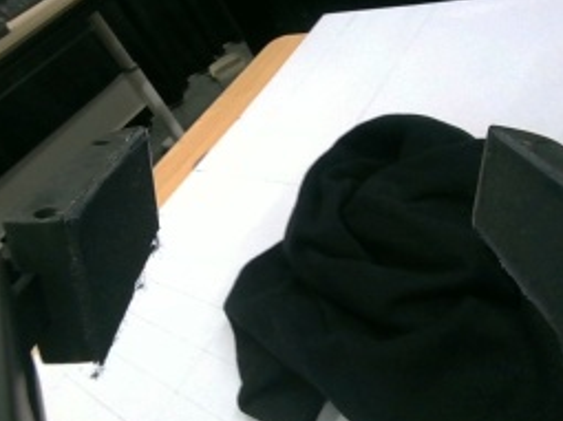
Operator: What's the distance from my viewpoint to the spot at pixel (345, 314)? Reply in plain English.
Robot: It's 23 centimeters away.
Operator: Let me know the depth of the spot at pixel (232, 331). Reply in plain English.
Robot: Roughly 32 centimeters.
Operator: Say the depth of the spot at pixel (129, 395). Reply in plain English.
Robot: 32 centimeters.
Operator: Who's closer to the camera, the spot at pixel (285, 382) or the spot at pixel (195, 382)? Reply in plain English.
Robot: The spot at pixel (285, 382) is closer.
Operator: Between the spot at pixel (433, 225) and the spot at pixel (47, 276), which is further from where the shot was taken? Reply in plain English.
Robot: The spot at pixel (433, 225) is deeper.
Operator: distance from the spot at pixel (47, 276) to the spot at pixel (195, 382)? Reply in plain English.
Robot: I'd say 25 centimeters.
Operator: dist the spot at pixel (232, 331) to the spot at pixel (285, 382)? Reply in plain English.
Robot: The distance is about 7 centimeters.
